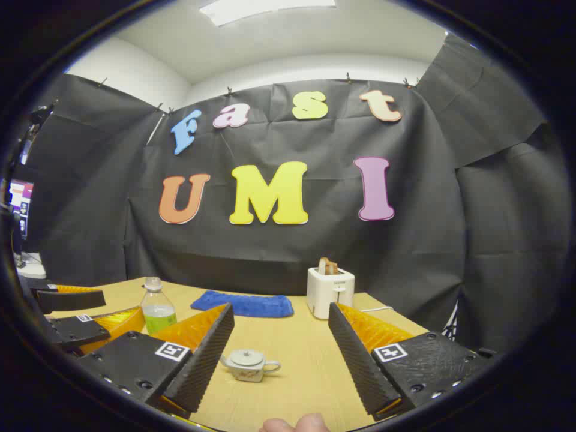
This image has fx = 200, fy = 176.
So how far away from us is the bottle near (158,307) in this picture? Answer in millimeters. around 211 millimeters
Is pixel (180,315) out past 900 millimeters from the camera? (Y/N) N
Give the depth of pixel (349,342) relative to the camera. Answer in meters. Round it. around 0.08 meters
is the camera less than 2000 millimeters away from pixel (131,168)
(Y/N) Y
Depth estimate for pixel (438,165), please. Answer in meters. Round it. around 0.67 meters
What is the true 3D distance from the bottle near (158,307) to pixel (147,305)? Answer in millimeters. around 19 millimeters
